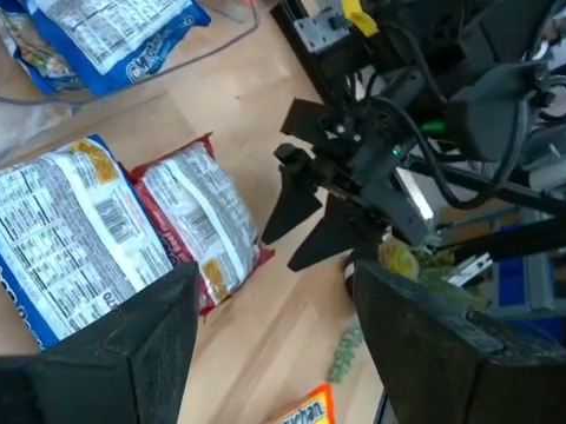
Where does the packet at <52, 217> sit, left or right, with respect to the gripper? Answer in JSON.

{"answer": "left"}

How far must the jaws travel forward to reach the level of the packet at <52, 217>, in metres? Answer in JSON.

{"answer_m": 0.112}

